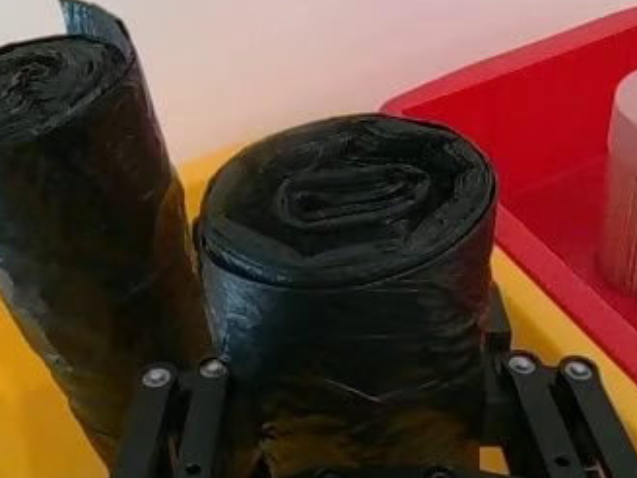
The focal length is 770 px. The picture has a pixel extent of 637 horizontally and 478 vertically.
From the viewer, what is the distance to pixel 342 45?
376mm

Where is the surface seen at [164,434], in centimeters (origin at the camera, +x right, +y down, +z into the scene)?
(-2.9, 3.6, 14.5)

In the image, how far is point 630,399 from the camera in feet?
0.598

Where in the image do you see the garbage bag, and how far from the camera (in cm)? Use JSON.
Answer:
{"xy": [346, 255], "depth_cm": 12.5}

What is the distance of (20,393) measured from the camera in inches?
11.65

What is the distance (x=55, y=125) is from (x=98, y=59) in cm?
2.3

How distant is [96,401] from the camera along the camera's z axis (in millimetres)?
190

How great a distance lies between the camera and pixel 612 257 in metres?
0.293

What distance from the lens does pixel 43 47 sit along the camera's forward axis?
162 millimetres

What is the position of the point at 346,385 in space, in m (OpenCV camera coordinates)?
(0.005, 0.026, 0.136)

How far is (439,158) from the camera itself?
0.462ft

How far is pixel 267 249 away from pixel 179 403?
42 mm

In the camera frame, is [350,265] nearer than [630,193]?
Yes

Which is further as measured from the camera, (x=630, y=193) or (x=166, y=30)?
(x=166, y=30)

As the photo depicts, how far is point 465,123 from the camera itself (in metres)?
0.333

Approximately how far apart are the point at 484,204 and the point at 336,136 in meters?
0.033

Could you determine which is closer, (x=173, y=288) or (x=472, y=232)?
(x=472, y=232)

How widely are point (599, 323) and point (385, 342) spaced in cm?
10.0
